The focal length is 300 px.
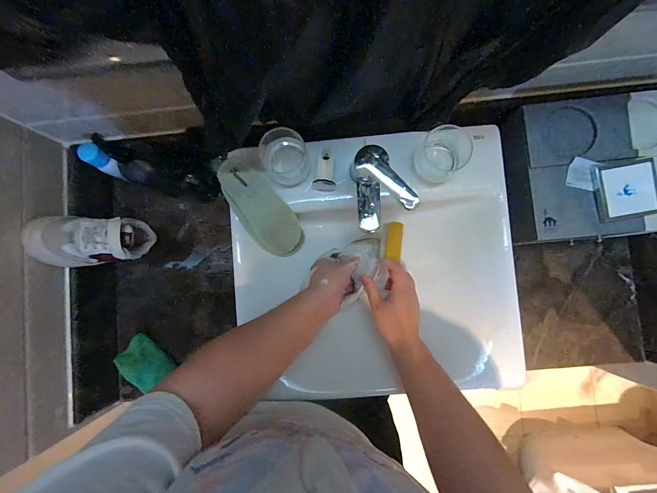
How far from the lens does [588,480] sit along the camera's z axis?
1244 millimetres

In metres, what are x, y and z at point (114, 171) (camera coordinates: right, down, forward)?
(-0.403, -0.140, 0.573)

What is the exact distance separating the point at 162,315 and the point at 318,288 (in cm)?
40.8

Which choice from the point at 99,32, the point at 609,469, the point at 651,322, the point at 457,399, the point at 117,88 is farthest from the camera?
the point at 609,469

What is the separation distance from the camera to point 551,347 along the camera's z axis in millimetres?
619

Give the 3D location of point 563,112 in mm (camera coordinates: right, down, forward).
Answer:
(383, -219, 496)

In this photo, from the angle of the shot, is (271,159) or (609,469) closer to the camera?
(271,159)

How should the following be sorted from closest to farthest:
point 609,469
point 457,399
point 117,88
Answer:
point 457,399
point 117,88
point 609,469

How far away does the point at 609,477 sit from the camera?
4.038ft

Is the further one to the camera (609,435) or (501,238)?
(609,435)

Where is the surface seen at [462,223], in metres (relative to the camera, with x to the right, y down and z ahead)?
(0.242, -0.042, 0.543)

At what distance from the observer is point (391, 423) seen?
2.007 feet

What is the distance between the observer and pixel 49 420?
0.50 m

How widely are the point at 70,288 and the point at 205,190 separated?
305 mm

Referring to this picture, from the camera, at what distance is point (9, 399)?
1.446 feet

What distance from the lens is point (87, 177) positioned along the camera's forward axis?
0.60 meters

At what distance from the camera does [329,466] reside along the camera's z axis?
9.33 inches

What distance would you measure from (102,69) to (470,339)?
75.1cm

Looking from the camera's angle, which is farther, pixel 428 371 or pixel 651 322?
pixel 651 322

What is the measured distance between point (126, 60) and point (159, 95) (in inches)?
2.56

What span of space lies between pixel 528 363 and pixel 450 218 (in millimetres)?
363

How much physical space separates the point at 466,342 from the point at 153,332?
636 mm

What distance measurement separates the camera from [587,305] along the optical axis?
625 millimetres
